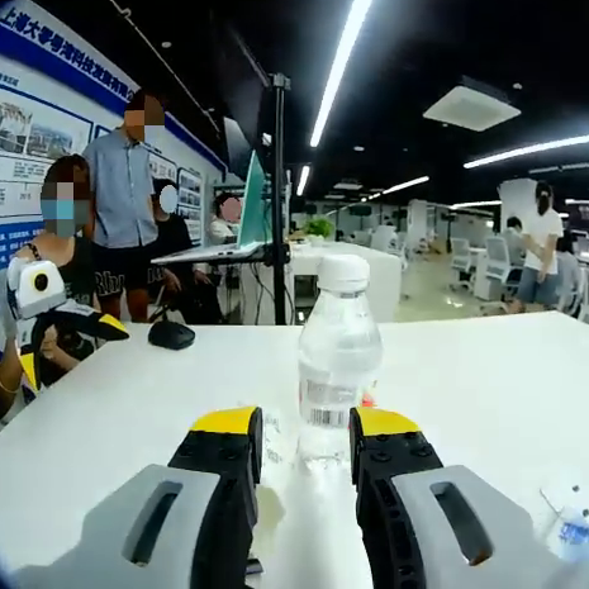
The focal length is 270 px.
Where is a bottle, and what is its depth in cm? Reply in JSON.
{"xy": [340, 342], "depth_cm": 16.0}
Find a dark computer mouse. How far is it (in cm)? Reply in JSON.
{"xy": [167, 335], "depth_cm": 43.4}
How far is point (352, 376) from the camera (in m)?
0.158
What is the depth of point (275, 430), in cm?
25.6
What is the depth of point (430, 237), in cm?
484.6
